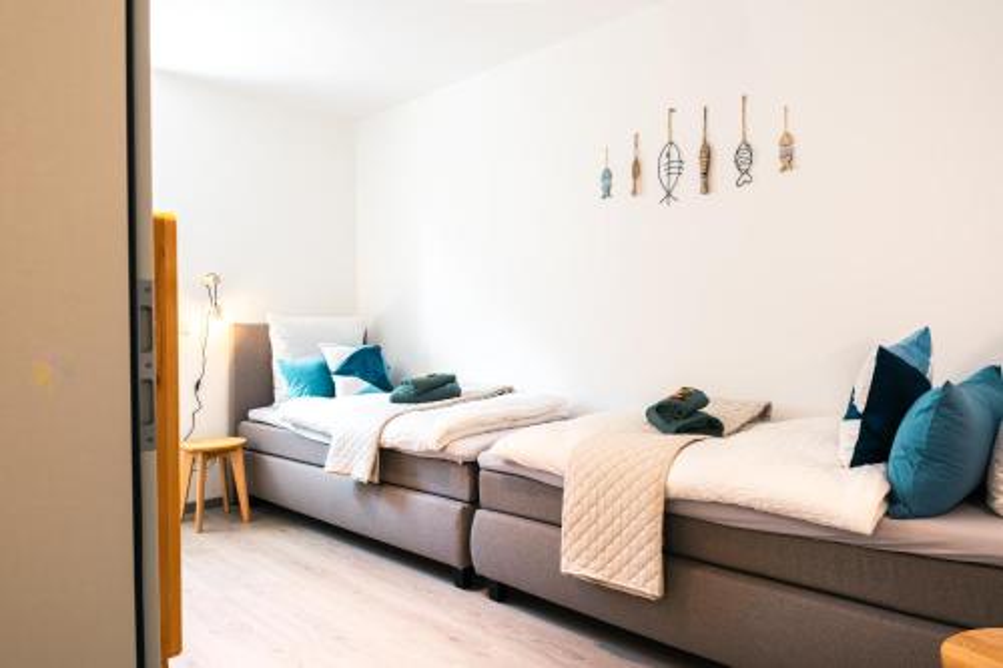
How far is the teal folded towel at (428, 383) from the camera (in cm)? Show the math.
Edge pixels: (401, 385), (455, 375)
Real size ≈ 28.3 cm
Size in the image = sqrt((455 - 401)^2 + (385 - 375)^2) = 55 px
Focal length ≈ 680 px
Distance from the camera = focal length * real size / size in the image = 680 * 28.3 / 55 = 349.9 cm
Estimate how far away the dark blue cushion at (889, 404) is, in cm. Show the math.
Edge pixels: (927, 325), (843, 463)
Real size ≈ 45.3 cm
Size in the image = sqrt((927 - 843)^2 + (463 - 325)^2) = 162 px
Distance from the camera = focal length * real size / size in the image = 680 * 45.3 / 162 = 190.1 cm
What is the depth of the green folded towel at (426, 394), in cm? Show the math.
Edge pixels: (389, 396), (461, 391)
Real size ≈ 36.7 cm
Size in the image = sqrt((461 - 389)^2 + (396 - 391)^2) = 72 px
Distance from the camera = focal length * real size / size in the image = 680 * 36.7 / 72 = 346.6 cm
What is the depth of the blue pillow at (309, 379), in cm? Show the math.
Edge pixels: (279, 377), (332, 377)
Real size ≈ 30.7 cm
Size in the image = 332 - 279 = 53 px
Distance from the camera = focal length * real size / size in the image = 680 * 30.7 / 53 = 393.9 cm
